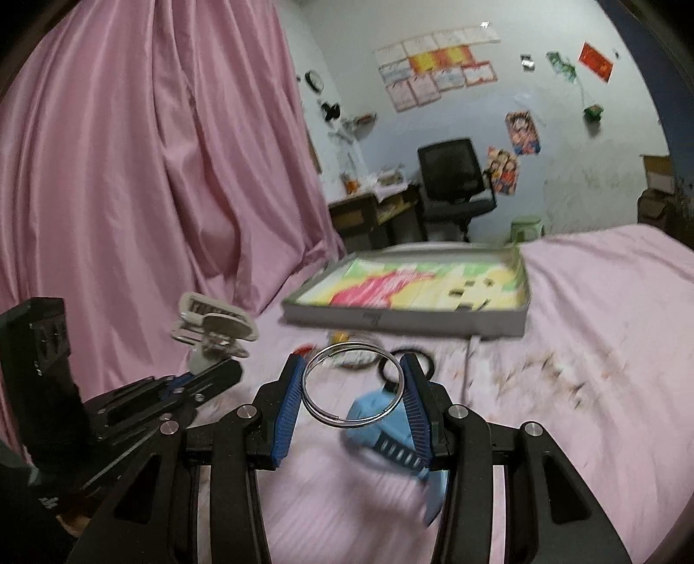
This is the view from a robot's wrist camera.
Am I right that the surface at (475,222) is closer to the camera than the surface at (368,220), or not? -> no
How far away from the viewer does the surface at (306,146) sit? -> Looks like 115.4 centimeters.
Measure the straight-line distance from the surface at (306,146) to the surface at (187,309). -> Approximately 124.4 centimeters.
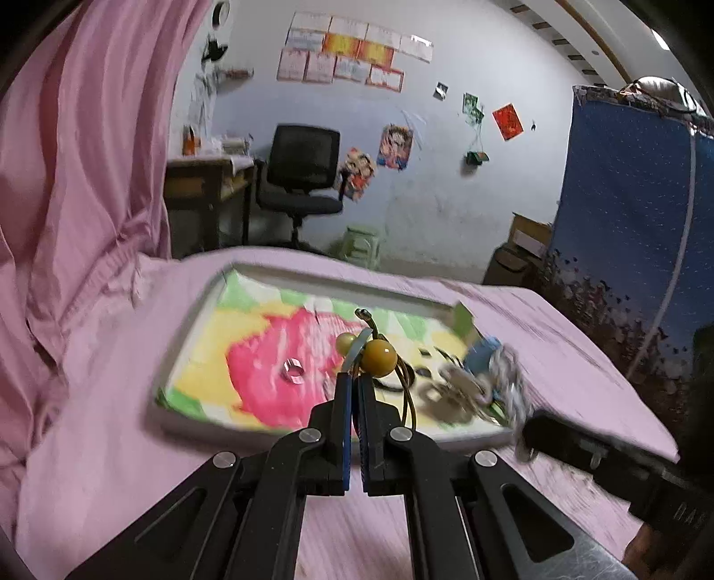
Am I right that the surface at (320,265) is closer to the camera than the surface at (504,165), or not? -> yes
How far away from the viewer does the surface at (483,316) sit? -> Looks like 49.5 centimeters.
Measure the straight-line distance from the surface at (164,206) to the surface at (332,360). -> Approximately 84.5 centimeters.
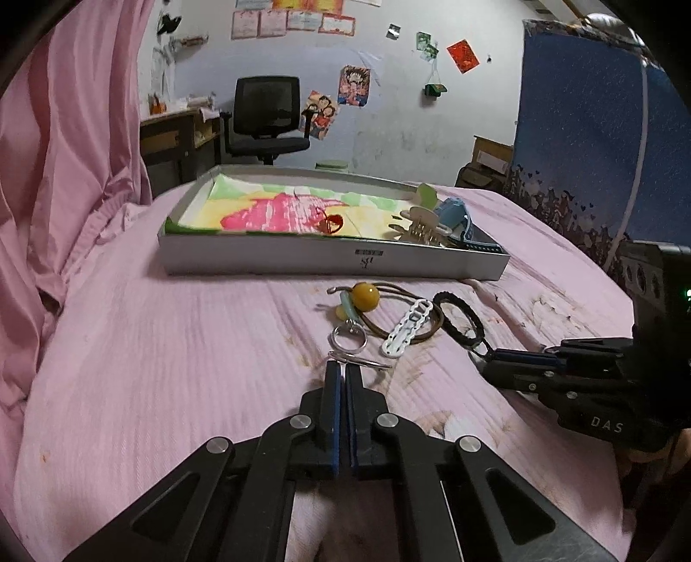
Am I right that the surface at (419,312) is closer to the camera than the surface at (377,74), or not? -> yes
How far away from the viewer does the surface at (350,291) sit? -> Looks like 16.7 centimeters.
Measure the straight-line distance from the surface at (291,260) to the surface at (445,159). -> Approximately 271.1 centimeters.
